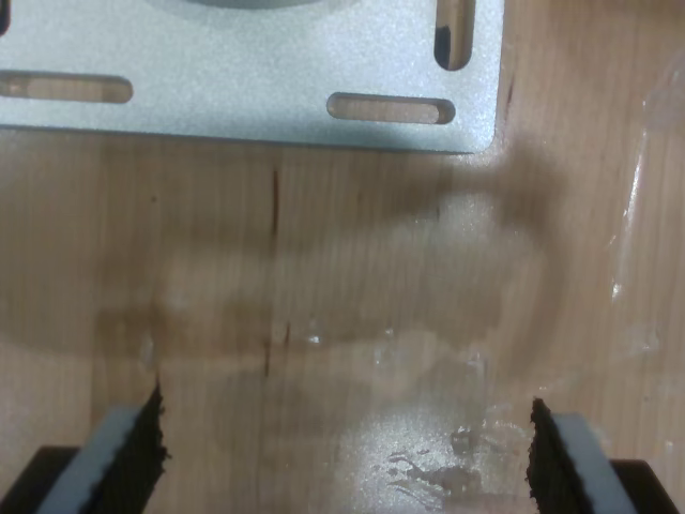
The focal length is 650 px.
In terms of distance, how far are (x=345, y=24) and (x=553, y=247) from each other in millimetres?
78

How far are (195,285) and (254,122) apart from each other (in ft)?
0.142

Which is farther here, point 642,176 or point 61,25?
point 642,176

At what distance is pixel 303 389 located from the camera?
17.1 cm

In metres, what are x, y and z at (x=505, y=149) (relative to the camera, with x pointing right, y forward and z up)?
(0.040, 0.166, 0.027)

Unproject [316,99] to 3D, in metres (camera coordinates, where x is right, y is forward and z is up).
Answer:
(-0.008, 0.156, 0.037)

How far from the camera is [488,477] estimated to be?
0.587 feet

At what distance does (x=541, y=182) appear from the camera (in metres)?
0.169

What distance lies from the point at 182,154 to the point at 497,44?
0.081 meters

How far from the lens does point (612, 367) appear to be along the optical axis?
17.8cm

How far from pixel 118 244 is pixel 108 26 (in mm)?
51

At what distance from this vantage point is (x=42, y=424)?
16.6 centimetres

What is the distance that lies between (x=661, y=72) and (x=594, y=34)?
0.81 inches

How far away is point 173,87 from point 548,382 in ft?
0.401

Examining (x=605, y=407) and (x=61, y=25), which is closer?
(x=61, y=25)

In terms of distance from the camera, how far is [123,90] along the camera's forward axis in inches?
6.08

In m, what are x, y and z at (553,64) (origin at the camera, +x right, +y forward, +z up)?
(0.051, 0.164, 0.048)

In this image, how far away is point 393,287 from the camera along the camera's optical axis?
0.555 ft

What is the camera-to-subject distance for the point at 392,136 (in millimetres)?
159

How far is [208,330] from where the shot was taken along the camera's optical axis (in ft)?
0.546
